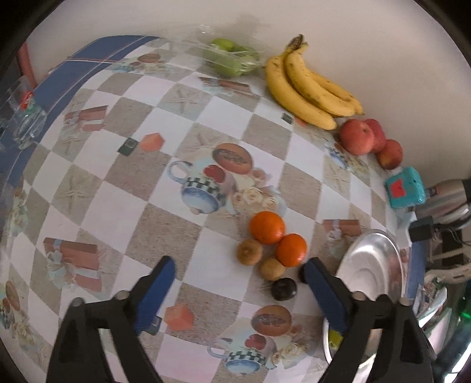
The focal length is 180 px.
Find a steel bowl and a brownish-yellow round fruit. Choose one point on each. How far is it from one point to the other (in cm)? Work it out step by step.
Steel bowl: at (370, 267), depth ≈ 23.6 cm
Brownish-yellow round fruit: at (249, 250), depth ≈ 16.9 cm
Difference across the image ≈ 22.4 cm
Depth difference = 23.6 - 16.9 = 6.7 cm
Total distance = sqrt(difference across the image^2 + depth difference^2) = sqrt(22.4^2 + 6.7^2) = 23.4 cm
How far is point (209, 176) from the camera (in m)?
0.201
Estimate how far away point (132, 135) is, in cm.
18.7
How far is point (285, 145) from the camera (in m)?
0.243
